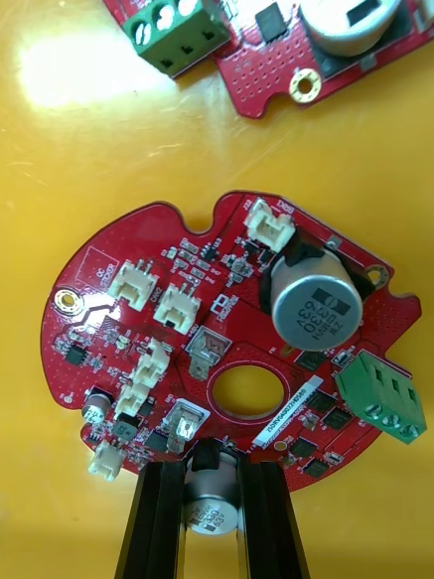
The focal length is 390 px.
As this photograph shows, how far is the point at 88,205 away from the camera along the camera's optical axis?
0.099 meters

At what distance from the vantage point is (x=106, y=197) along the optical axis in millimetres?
98

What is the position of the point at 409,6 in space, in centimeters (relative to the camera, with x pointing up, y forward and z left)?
(4.9, 6.7, -3.4)

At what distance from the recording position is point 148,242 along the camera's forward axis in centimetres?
8.8

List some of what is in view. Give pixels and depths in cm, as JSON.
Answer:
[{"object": "silver cylinder", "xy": [211, 506], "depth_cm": 9.2}]

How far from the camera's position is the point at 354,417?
3.95 inches

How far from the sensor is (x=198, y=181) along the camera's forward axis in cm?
9.4

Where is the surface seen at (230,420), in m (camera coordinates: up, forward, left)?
(-0.035, 0.104, -0.004)

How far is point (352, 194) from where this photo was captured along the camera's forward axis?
0.294ft

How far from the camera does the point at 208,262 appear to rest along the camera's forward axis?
0.289 feet

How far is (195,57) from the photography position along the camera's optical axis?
80 millimetres

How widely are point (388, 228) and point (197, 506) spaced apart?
80 millimetres

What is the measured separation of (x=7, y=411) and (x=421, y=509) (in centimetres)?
12.8

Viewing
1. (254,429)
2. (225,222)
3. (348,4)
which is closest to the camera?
(348,4)

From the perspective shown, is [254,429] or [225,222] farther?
[254,429]

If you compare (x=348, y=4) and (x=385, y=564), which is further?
(x=385, y=564)

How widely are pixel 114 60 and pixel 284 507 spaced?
0.107 metres

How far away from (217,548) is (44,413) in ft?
0.234
